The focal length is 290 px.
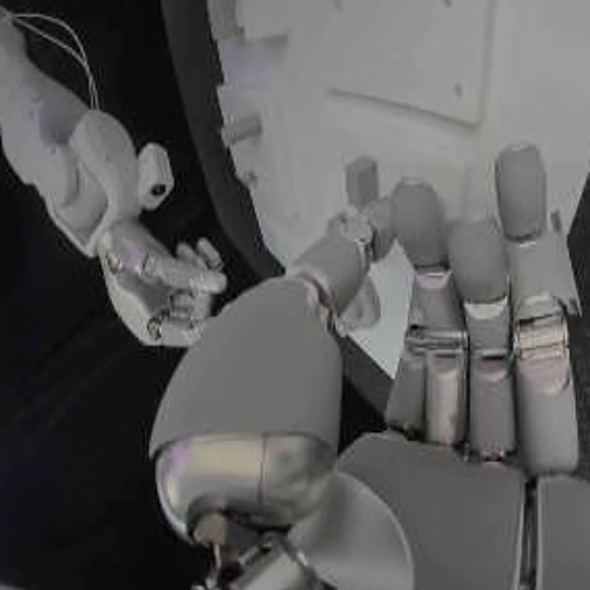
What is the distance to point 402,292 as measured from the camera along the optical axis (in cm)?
19.6

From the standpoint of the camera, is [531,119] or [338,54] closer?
[531,119]

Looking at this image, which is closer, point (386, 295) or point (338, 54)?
point (338, 54)

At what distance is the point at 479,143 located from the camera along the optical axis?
99 millimetres

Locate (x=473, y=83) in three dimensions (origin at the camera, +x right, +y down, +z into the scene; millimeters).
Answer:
(67, -68, 83)

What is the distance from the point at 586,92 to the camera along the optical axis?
0.050 meters

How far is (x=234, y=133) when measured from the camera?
9.70 inches

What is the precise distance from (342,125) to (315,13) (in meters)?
0.062

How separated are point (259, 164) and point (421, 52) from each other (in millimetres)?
235

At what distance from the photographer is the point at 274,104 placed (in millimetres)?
231

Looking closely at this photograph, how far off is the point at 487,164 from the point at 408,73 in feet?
0.167

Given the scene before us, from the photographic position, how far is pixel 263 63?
0.739 feet

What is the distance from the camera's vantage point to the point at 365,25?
0.380ft

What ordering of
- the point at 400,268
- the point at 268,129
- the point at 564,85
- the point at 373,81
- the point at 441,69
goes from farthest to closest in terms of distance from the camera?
the point at 268,129
the point at 400,268
the point at 373,81
the point at 441,69
the point at 564,85

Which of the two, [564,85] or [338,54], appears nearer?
[564,85]

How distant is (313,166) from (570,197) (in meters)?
0.186

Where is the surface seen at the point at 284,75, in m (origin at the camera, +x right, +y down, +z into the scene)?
(-0.015, -0.140, 0.204)

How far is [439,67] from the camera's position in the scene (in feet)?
0.303

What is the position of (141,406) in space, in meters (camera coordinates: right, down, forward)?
(-0.747, 0.418, 1.248)

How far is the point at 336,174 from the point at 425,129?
0.086 metres

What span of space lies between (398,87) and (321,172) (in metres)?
0.103

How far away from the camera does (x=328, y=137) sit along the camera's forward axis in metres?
0.188

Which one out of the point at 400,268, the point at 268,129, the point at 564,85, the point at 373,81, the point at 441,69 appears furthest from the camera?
the point at 268,129
